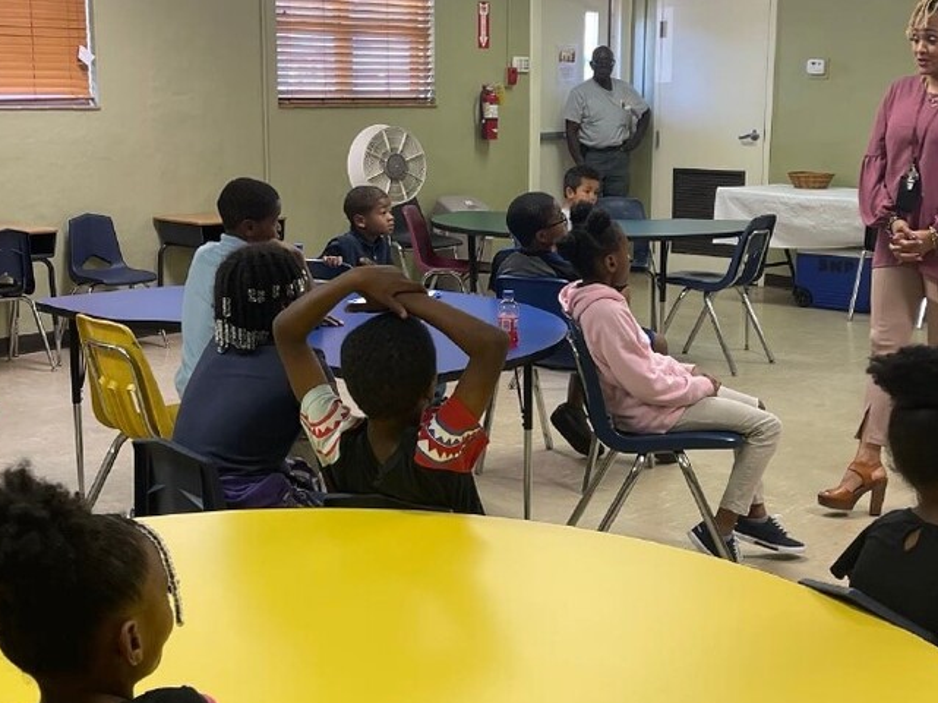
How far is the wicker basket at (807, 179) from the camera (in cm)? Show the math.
Edges: (787, 177), (834, 177)
Physical size ≈ 31.3 cm
Size in pixels = 834 − 787 = 47 px
Focal length ≈ 1440 px
Distance from the camera = focal length × physical size / size in pixels = 1440 × 31.3 / 47 = 959.0 cm
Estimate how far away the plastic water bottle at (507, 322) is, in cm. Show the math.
Edges: (511, 289), (512, 348)
Physical size ≈ 16.9 cm
Size in pixels = √((512 − 511)² + (348 − 289)²) = 59 px
Distance from the camera = focal length × physical size / size in pixels = 1440 × 16.9 / 59 = 412.5 cm
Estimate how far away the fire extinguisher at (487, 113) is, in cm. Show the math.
Edges: (490, 85), (487, 141)
Physical size ≈ 38.8 cm
Size in pixels = √((490 − 487)² + (141 − 85)²) = 56 px
Distance from the camera = focal length × physical size / size in pixels = 1440 × 38.8 / 56 = 997.7 cm
